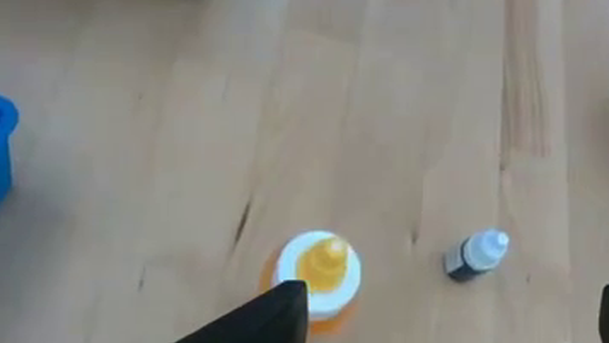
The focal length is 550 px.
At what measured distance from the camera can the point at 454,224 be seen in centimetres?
29.6

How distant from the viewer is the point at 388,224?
29.0 cm

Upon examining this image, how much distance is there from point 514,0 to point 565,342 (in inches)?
9.23

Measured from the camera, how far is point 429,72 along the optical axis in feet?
1.104

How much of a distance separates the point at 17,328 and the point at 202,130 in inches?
4.69

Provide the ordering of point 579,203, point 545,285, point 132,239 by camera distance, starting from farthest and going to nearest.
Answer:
point 579,203 > point 545,285 > point 132,239

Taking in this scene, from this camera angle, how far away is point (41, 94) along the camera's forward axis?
0.290 metres

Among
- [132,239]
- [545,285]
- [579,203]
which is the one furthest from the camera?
[579,203]

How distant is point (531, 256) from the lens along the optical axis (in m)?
0.295

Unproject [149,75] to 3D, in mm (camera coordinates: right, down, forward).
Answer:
(-77, -48, 304)

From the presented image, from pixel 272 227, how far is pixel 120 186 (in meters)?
0.072

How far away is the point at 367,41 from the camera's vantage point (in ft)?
1.107

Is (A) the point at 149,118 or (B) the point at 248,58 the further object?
(B) the point at 248,58

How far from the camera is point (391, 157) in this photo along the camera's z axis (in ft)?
1.008

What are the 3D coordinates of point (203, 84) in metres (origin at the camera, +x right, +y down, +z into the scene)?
(-0.051, -0.045, 0.307)

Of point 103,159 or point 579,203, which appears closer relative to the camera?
point 103,159

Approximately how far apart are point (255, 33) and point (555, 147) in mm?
194

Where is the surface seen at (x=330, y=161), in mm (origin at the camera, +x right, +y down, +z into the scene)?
(15, -5, 300)

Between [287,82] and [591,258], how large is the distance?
8.03 inches

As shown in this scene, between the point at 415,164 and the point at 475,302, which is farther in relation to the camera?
the point at 415,164

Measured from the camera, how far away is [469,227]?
0.297m

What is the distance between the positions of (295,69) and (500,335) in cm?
18.4

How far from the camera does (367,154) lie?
30.6 centimetres
